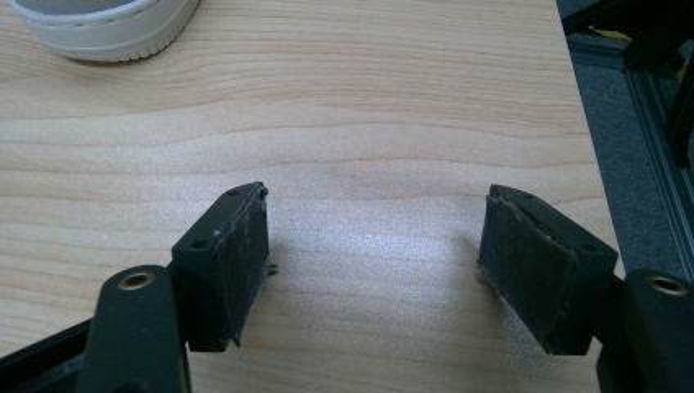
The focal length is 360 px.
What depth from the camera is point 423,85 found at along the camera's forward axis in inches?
5.54

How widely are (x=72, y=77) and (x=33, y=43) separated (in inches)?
1.22

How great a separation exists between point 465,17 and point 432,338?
14.0 centimetres

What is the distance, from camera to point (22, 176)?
119 millimetres

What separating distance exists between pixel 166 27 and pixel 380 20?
0.296 feet

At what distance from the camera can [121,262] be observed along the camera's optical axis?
105mm

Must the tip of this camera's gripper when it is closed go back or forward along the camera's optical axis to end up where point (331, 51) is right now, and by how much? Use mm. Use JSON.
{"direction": "forward", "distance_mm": 37}

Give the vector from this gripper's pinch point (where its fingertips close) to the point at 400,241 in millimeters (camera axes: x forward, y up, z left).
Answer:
(-3, -7, -8)

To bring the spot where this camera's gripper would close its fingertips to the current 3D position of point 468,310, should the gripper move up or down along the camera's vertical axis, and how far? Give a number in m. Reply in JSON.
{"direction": "down", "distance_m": 0.026}

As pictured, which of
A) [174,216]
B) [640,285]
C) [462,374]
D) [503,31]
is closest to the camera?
[640,285]

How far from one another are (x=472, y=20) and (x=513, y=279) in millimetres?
129

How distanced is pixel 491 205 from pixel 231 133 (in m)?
0.091

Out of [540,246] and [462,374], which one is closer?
[540,246]

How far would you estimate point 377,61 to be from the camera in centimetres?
14.7

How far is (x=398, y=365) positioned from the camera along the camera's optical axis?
0.306 ft

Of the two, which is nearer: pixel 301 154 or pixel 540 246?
pixel 540 246

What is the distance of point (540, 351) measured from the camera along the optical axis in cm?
9.5

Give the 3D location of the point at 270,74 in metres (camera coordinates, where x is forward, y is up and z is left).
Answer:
(0.143, 0.049, 0.030)

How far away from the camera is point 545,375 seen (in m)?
0.092

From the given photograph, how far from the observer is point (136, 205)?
114mm

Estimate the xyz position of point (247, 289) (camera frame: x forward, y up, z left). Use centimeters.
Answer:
(7.7, -2.0, 2.1)

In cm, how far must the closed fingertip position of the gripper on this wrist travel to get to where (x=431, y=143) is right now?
3.7

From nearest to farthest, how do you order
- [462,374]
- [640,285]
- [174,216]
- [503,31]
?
1. [640,285]
2. [462,374]
3. [174,216]
4. [503,31]

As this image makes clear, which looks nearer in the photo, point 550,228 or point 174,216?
point 550,228

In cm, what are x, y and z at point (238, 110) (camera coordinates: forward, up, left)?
(13.3, 3.2, 4.1)

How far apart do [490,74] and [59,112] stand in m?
0.167

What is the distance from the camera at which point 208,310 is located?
0.065 metres
